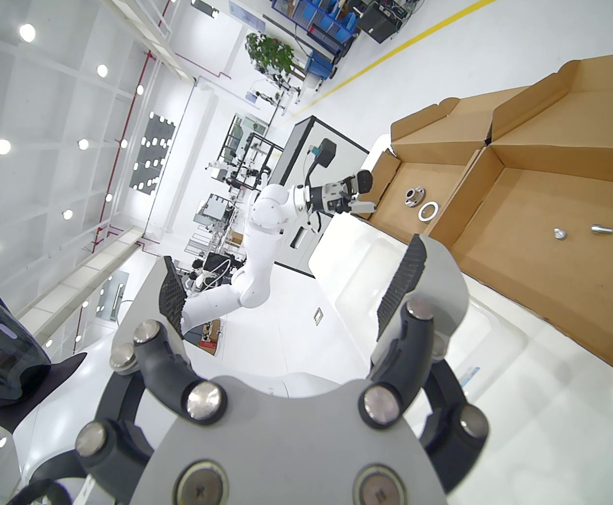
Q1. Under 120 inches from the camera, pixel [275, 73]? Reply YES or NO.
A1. NO

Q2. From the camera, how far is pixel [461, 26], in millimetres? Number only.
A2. 1767

